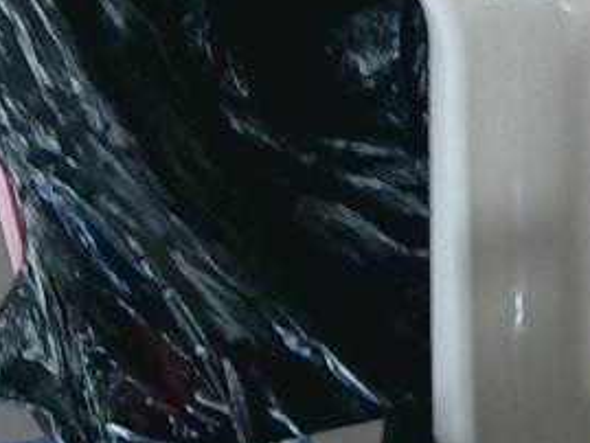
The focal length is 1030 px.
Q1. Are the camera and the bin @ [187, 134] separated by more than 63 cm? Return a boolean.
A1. False

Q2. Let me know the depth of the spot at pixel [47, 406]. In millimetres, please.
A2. Approximately 293 mm.

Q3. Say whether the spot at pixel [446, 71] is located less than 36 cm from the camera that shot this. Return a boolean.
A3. True

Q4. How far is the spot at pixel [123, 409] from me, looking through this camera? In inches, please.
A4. Close to 11.6 in.

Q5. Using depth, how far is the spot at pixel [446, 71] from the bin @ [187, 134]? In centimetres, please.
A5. They're about 15.8 cm apart.

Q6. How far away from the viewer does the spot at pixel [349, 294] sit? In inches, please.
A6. Roughly 11.6 in.

